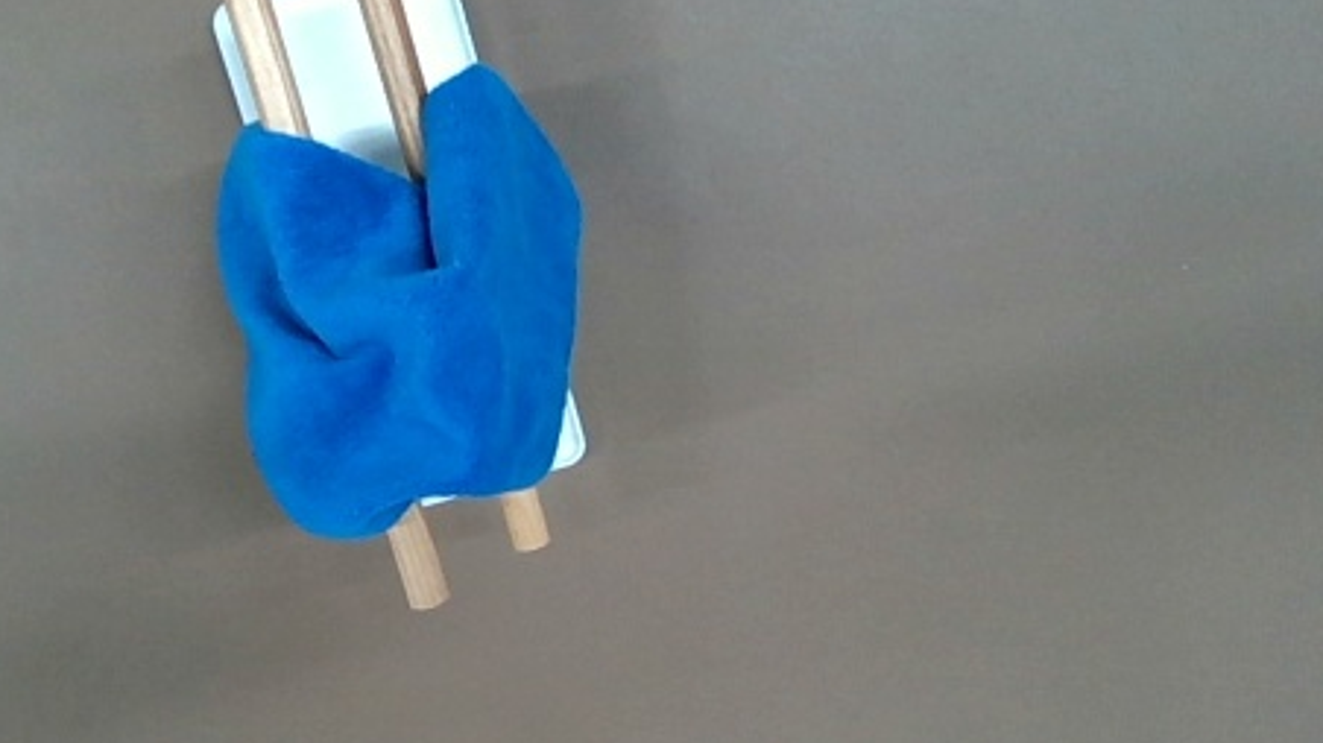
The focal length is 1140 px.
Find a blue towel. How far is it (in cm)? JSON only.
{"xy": [405, 311], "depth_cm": 34.0}
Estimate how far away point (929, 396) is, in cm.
53.4
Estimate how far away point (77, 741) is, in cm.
55.1
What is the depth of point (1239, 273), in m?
0.53
